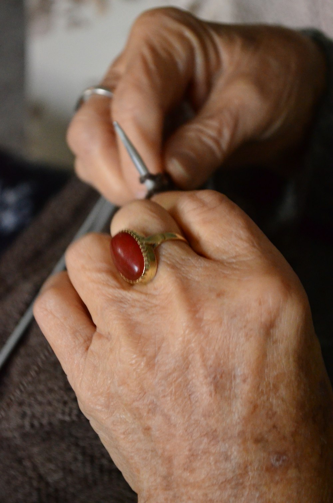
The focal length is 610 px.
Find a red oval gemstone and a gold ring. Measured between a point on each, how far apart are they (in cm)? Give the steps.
Red oval gemstone: at (127, 256), depth ≈ 19.4 cm
Gold ring: at (138, 254), depth ≈ 19.3 cm
Offset in the image plane ≈ 0.3 cm
Depth offset = 19.4 - 19.3 = 0.1 cm
Straight-line distance = √(offset in the image plane² + depth offset²) = √(0.3² + 0.1²) = 0.3 cm
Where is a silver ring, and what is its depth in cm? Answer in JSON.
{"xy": [92, 92], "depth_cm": 29.3}
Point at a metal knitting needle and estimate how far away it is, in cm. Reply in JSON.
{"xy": [142, 168], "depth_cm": 23.6}
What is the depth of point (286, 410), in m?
0.179
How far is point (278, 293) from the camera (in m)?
0.183
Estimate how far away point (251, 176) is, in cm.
33.5
